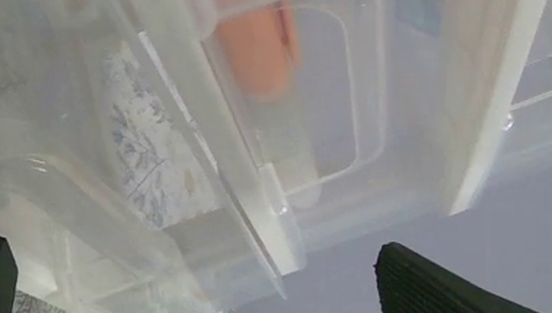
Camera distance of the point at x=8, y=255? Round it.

14 centimeters

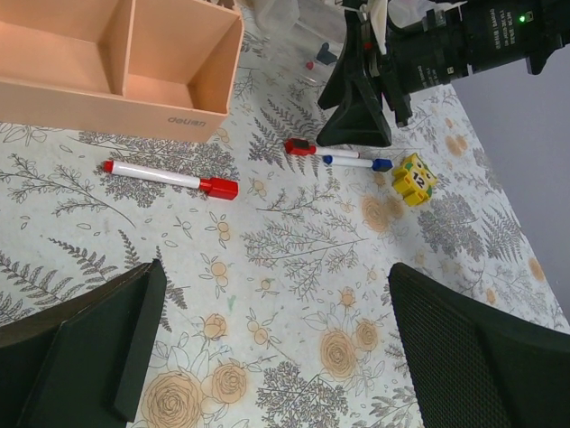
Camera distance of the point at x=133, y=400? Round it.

12 centimeters

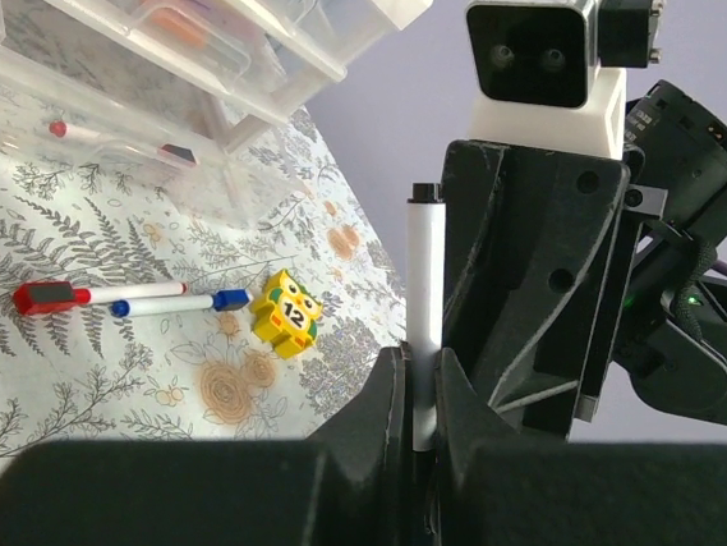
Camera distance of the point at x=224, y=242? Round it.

46 centimeters

